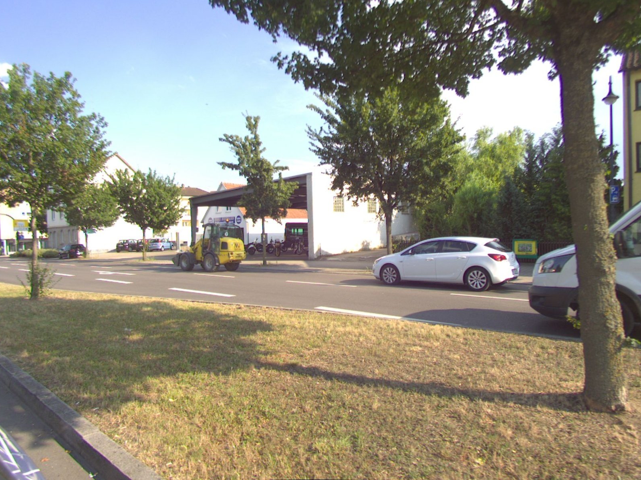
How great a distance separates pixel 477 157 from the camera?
29.6 meters

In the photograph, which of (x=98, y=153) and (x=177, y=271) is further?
(x=177, y=271)

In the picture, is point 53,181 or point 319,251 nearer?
point 53,181

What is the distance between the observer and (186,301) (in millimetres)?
8897

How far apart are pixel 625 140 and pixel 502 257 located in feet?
28.9

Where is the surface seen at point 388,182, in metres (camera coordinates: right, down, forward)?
(2.74, -2.27, 16.22)

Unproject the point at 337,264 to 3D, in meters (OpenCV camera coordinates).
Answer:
(0.93, 1.31, 22.03)

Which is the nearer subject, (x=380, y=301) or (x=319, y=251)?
(x=380, y=301)

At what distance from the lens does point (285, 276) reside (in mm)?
16716

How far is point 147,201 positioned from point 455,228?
70.0 ft

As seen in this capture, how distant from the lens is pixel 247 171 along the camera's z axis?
21103 millimetres

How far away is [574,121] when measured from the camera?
9.75 ft

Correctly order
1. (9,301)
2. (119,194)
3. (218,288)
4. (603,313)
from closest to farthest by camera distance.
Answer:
(603,313), (9,301), (218,288), (119,194)

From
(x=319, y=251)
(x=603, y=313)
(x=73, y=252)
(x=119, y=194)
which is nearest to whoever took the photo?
(x=603, y=313)

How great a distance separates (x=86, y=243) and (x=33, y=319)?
4707 centimetres

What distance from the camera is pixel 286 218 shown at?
21835 mm

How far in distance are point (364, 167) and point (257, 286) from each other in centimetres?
837

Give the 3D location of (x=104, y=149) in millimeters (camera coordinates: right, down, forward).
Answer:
(-5152, -2100, 9485)

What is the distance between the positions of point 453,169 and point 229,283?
9.15 m

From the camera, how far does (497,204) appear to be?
862 inches

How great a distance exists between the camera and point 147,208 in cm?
2948

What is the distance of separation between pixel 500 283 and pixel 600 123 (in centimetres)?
820

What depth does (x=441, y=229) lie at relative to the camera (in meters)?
20.2
